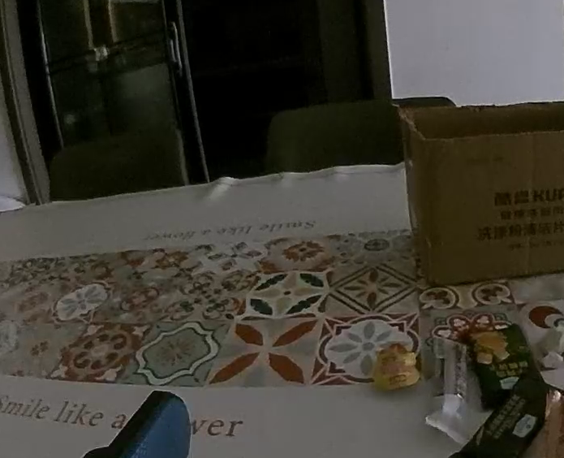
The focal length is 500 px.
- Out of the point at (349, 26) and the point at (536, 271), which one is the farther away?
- The point at (349, 26)
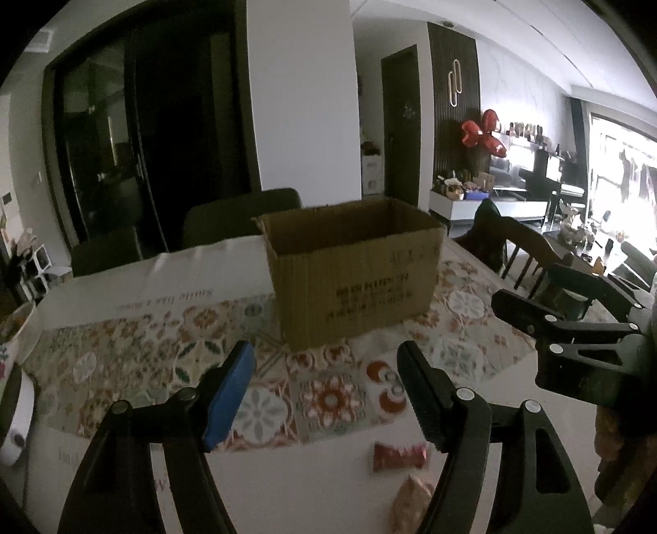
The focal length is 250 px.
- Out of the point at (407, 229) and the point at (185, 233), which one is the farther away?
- The point at (185, 233)
